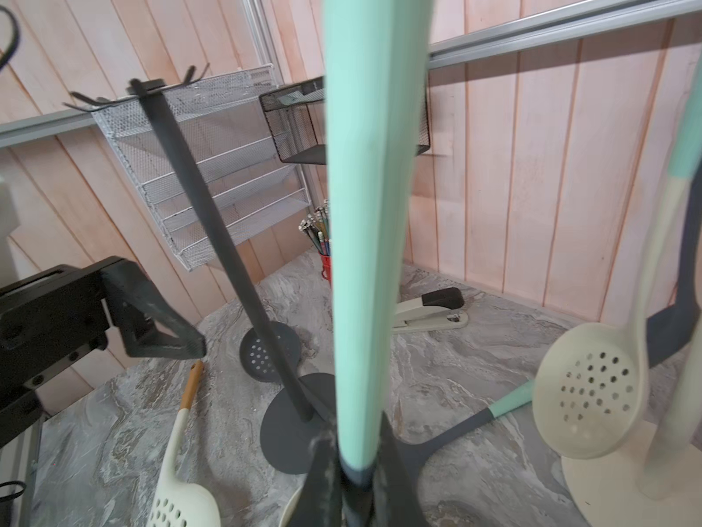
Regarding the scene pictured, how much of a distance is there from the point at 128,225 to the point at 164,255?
0.302 ft

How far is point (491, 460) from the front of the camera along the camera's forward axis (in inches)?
13.21

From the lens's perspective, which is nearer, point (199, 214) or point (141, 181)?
point (199, 214)

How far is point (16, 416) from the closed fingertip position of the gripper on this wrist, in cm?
19.0

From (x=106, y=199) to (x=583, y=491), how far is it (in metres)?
0.87

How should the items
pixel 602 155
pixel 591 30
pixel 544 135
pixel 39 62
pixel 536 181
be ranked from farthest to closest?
1. pixel 39 62
2. pixel 536 181
3. pixel 544 135
4. pixel 602 155
5. pixel 591 30

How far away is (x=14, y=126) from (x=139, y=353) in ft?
1.86

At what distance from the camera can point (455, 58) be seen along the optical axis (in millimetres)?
412

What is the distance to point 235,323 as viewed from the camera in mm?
669

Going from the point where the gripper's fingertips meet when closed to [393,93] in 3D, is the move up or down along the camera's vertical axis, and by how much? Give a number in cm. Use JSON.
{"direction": "up", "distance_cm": 7.1}

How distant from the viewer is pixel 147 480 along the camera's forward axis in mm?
425

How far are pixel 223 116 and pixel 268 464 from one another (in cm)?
64.9

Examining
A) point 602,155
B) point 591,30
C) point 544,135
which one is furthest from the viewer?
point 544,135

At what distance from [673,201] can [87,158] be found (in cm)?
82.4

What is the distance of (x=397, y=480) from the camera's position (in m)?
0.07

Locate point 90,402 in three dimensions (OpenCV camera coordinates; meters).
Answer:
(-0.496, 0.247, 0.579)

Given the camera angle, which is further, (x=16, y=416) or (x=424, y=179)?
(x=424, y=179)

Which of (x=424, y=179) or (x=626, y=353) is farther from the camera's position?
(x=424, y=179)

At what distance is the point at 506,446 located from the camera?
34.2 centimetres

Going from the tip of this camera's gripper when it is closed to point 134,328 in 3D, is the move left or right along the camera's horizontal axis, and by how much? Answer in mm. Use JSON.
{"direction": "left", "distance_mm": 158}

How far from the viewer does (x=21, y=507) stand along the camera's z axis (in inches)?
16.80

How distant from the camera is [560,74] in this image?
0.36m

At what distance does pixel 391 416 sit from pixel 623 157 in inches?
17.03

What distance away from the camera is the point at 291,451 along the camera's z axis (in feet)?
1.32

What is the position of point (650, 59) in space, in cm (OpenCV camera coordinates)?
(32.3, -20.4, 30.5)

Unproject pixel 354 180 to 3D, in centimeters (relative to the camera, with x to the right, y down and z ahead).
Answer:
(0.0, -1.2, 4.5)

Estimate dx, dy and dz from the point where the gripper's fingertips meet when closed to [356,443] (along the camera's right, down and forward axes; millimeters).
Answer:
(-2, -12, -29)
